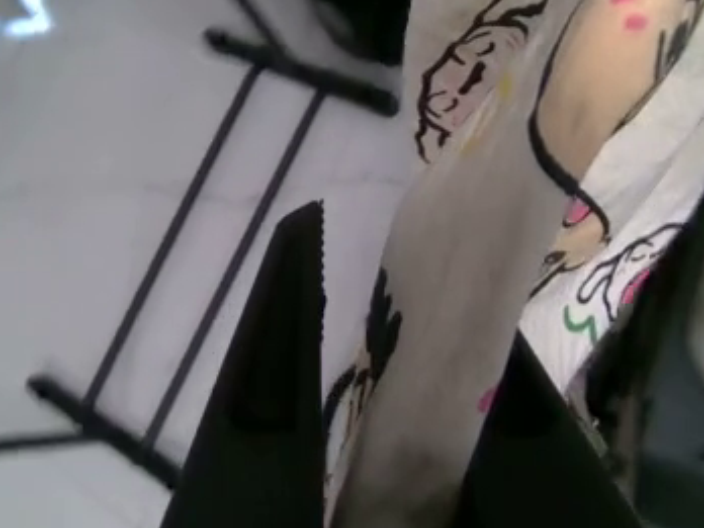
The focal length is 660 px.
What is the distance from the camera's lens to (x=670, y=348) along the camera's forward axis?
304mm

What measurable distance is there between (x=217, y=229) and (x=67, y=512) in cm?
55.0

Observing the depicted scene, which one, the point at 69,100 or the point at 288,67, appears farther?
the point at 69,100

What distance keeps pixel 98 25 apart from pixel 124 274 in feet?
1.772

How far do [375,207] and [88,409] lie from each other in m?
0.608

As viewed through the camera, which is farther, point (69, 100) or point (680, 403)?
point (69, 100)

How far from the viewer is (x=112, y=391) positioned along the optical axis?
1.131 m

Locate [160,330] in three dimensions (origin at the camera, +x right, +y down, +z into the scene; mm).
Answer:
(-335, 117, 1135)

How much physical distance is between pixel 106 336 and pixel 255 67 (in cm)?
56.1

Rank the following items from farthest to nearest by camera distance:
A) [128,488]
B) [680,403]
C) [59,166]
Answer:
[59,166] → [128,488] → [680,403]

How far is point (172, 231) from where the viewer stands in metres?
1.173

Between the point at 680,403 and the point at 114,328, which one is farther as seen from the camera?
the point at 114,328

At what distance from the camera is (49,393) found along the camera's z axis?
1131mm

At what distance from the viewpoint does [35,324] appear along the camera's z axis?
120.0cm

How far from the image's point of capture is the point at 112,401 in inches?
44.38

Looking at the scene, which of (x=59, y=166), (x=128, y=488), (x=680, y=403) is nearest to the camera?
(x=680, y=403)

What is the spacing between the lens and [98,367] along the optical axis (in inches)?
45.22

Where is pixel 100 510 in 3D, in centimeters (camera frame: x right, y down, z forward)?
(-42.6, 41.7, 108.9)

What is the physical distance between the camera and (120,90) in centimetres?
126.7

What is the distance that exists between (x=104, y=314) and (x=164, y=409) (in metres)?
0.218

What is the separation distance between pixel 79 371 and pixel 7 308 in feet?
0.702

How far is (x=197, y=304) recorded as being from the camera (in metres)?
1.132

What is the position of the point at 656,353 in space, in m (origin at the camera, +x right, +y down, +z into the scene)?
(0.137, 0.040, 0.308)
